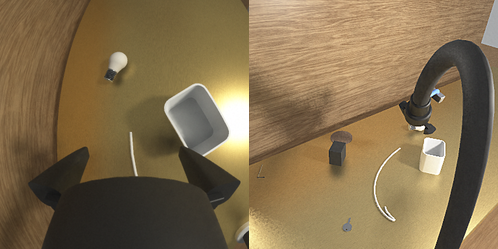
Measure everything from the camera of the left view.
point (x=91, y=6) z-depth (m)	0.376
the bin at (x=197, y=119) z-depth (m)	0.231
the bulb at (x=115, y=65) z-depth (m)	0.269
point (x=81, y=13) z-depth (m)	0.531
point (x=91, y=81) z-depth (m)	0.334
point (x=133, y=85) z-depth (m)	0.289
